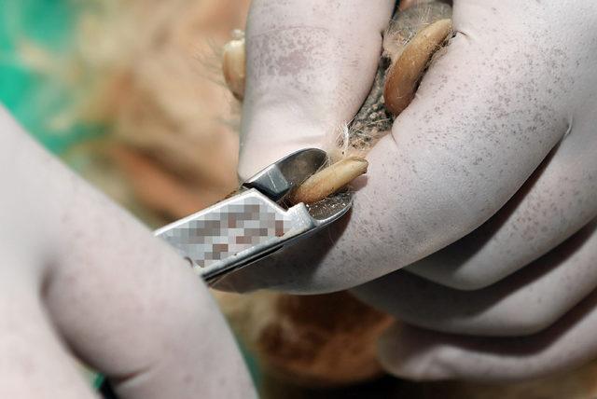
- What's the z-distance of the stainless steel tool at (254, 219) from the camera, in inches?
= 11.7
